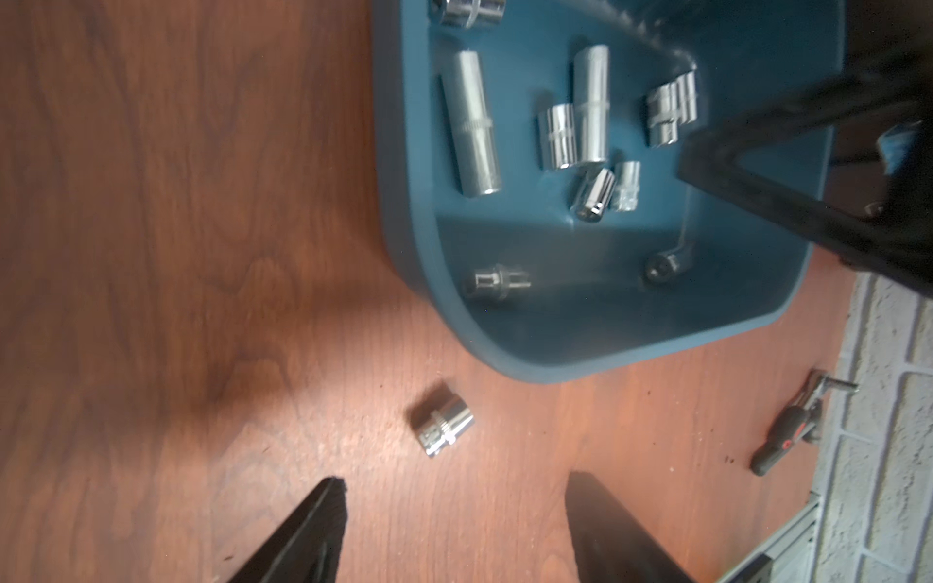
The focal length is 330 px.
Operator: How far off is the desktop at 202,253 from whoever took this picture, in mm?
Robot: 105 mm
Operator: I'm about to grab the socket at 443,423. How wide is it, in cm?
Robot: 1.5 cm
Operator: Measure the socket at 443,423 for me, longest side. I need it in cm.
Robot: 2.5 cm
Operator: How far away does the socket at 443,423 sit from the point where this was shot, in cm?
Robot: 14.3 cm
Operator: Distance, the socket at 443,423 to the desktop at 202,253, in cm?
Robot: 10.6 cm
